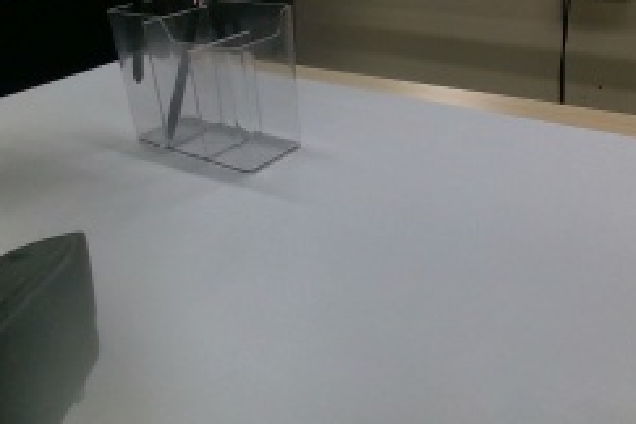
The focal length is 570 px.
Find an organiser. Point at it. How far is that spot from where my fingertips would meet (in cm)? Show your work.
Where the fingertips would meet: at (363, 247), depth ~ 11.2 cm
Organiser: at (205, 53), depth ~ 35.6 cm
Forward = object depth - fingertip depth = 35.6 - 11.2 = 24.4 cm
Right of the fingertips ~ -8.0 cm
Down from the fingertips ~ -10.7 cm
Straight-line distance = sqrt(forward**2 + right**2 + down**2) = sqrt(24.4**2 + (-8.0)**2 + (-10.7)**2) = 27.8 cm
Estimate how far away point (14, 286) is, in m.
0.07
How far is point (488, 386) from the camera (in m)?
0.21
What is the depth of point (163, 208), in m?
0.35
